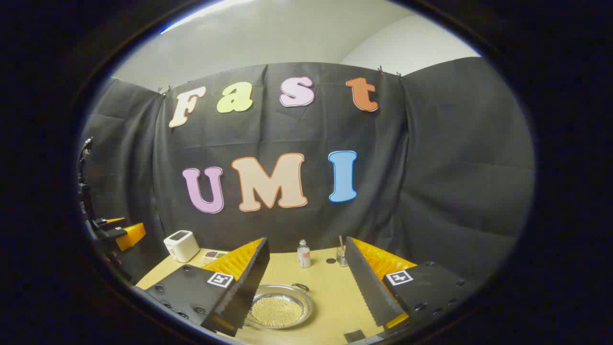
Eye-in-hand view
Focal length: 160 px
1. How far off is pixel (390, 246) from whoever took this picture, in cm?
83.9 centimetres
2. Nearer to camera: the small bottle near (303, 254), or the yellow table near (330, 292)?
The yellow table
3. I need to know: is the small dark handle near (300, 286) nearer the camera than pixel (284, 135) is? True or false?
True
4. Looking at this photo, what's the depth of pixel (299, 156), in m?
0.807 metres
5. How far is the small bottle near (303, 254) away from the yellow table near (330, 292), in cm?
25.1 centimetres
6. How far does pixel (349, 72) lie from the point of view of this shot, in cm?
78.2 centimetres
